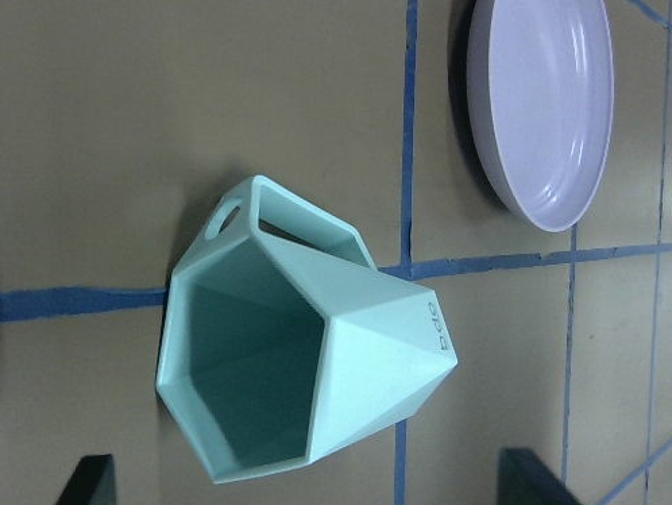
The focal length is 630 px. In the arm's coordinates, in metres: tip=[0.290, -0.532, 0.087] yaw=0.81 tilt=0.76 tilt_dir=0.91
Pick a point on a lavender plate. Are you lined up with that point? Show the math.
Lavender plate: pixel (548, 77)
Spot straight below the gripper: (119, 394)
Offset right in the picture: about 0.352 m
Offset up in the picture: about 0.158 m
Picture right, in the arm's axes = (cos(yaw), sin(yaw)) = (cos(0.81), sin(0.81)) = (0.689, 0.724)
Picture up, in the arm's axes = (-sin(yaw), cos(yaw)) = (-0.724, 0.689)
Move = offset right * picture right + offset up * picture up = 0.352 * (0.689, 0.724) + 0.158 * (-0.724, 0.689) = (0.128, 0.364) m
Goal = tip + move = (0.290, -0.532) + (0.128, 0.364) = (0.418, -0.168) m
Length of the move = sqrt(0.128^2 + 0.364^2) = 0.386 m
Lined up (within 0.02 m)? 0.386 >= 0.02, so no
